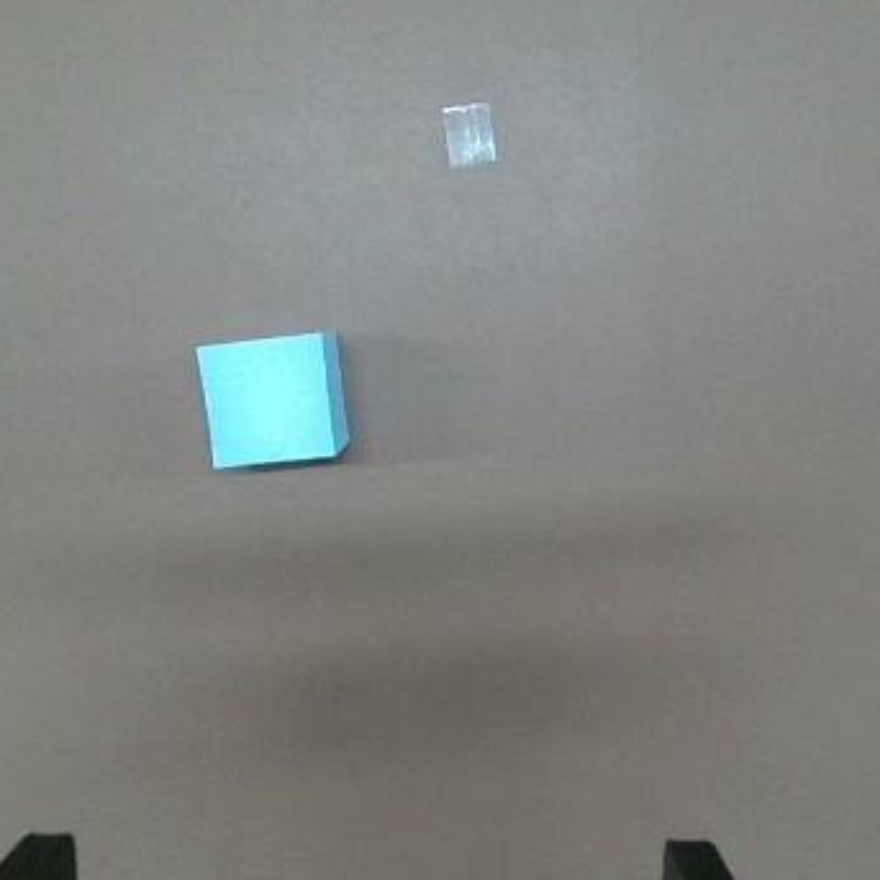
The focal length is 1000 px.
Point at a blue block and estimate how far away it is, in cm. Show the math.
Position in the image: (273, 401)
Opposite edges: (266, 340), (282, 464)
Apparent size = √((282 - 266)² + (464 - 340)²) = 125 px
Physical size ≈ 6.1 cm
Depth = focal length × physical size / apparent size = 1000 × 6.1 / 125 = 48.8 cm
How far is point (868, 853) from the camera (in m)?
0.581
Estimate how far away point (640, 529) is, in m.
0.545
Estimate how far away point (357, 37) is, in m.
0.497
